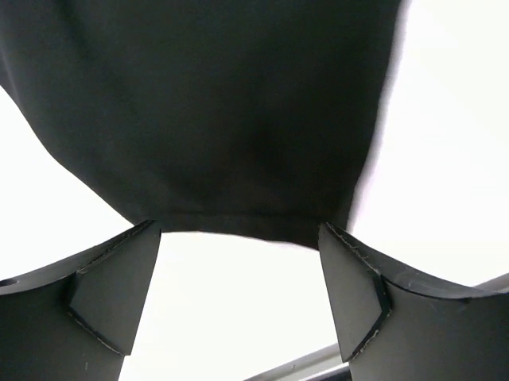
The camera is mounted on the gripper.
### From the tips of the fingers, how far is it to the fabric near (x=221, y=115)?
The fabric near (x=221, y=115) is located 0.053 metres from the end effector's fingertips.

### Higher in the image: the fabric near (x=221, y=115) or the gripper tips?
In the image, the fabric near (x=221, y=115) appears higher than the gripper tips.

